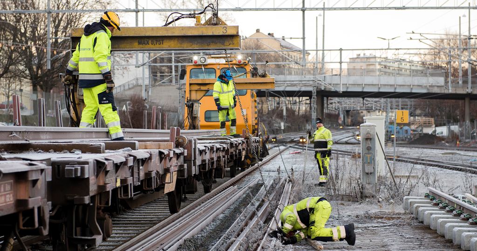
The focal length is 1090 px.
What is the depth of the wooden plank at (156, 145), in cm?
1163.3
